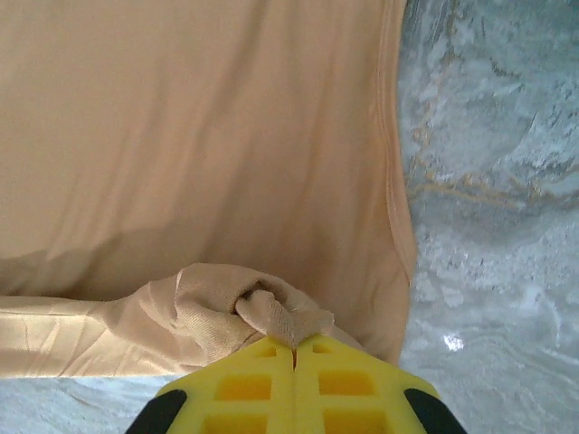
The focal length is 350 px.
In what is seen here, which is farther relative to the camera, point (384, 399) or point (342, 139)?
point (342, 139)

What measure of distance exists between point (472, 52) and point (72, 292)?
0.306 metres

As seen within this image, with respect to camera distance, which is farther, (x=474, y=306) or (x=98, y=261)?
(x=98, y=261)

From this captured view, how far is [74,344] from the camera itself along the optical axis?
0.242m

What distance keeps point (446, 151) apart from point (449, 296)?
0.090 metres

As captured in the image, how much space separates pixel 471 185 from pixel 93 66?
0.818 ft

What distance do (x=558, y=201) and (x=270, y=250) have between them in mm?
174

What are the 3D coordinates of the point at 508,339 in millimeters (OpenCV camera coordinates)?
(138, 77, 221)

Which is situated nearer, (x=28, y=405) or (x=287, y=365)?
(x=287, y=365)

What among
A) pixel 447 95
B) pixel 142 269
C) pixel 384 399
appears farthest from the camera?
pixel 142 269

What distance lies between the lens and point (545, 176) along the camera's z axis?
0.203 m

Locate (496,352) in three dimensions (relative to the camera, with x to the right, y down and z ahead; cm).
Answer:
(13.1, 8.6, 22.3)

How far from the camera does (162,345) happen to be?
0.213 meters

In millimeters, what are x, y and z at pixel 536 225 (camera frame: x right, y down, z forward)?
(146, 5, 208)

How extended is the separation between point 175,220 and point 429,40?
190 mm

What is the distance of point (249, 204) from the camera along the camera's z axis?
0.749ft

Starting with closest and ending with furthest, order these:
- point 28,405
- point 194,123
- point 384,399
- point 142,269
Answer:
point 384,399
point 194,123
point 142,269
point 28,405

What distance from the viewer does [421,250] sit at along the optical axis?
21.9cm

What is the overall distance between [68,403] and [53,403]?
1.3 cm

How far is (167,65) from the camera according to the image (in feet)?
0.724

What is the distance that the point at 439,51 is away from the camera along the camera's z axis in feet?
0.655

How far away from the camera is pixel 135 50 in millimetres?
222

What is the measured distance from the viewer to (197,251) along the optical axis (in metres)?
0.238
